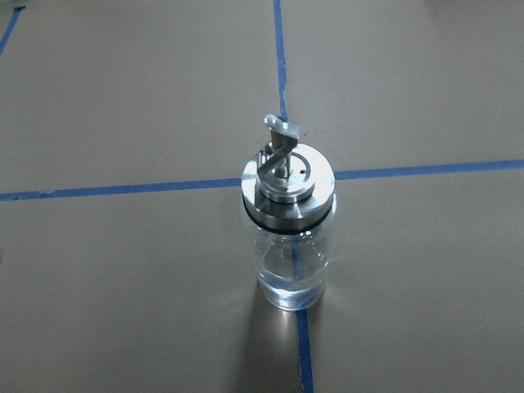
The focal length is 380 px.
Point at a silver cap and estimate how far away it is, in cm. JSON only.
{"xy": [288, 179], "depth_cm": 19.9}
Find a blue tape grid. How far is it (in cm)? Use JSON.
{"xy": [17, 14], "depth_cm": 57.4}
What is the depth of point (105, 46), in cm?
52.8
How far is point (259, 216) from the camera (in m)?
0.205
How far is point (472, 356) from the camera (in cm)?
30.8
